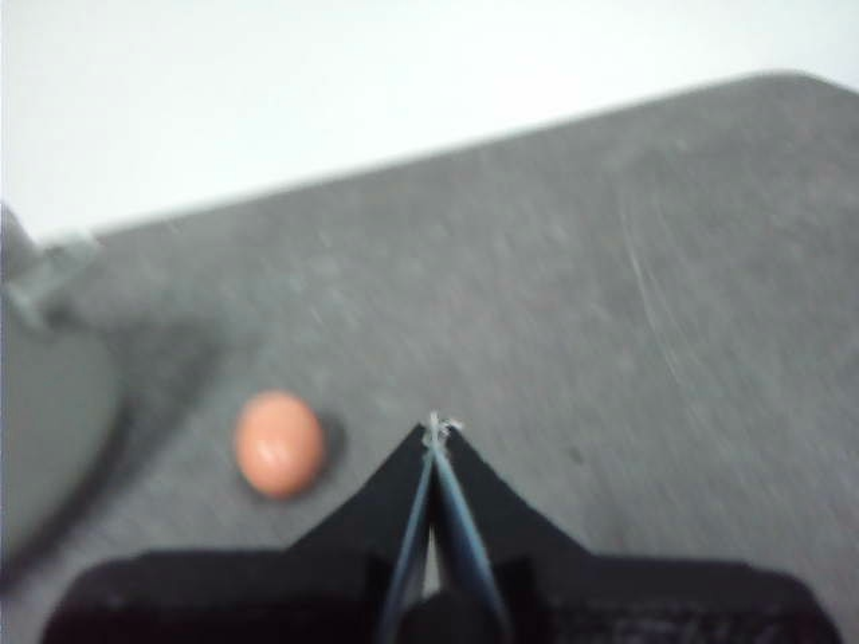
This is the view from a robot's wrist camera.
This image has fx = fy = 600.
### Is the closest approach of the TCP's axis to the egg at (279, 444) within 5cm?
no

